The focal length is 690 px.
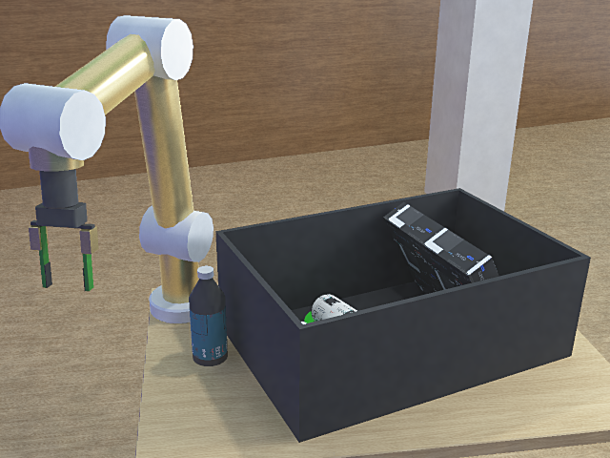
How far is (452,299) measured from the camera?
1179 mm

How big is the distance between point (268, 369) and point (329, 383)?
14.8cm

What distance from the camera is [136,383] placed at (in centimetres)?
267.0

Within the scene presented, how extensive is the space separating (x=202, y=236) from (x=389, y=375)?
50.7 cm

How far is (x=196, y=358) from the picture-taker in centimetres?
134.5

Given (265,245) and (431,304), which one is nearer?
(431,304)

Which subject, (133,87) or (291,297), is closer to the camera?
(133,87)

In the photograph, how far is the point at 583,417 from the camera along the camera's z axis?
121.6 cm

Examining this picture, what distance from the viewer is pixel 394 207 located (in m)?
1.550

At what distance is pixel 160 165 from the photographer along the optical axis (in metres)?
1.347

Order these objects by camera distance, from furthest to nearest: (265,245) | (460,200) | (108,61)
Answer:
(460,200), (265,245), (108,61)

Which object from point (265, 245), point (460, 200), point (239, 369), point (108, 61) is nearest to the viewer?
point (108, 61)

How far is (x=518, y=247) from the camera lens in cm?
145.8

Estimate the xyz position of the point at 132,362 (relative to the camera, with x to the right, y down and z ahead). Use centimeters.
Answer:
(-69.3, 53.6, 279.6)

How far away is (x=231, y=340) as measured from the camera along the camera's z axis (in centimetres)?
142.1

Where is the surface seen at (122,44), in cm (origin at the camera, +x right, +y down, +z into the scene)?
(-31.5, -31.8, 119.6)

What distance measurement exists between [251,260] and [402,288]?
1.300ft

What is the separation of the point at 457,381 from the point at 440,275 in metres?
0.239

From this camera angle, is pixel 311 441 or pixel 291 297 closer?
pixel 311 441

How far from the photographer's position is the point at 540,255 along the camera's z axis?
1.402 meters

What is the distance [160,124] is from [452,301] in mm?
624

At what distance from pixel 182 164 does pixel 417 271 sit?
1.876 ft

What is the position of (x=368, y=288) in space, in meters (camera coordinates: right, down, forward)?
(0.147, 0.138, 1.606)
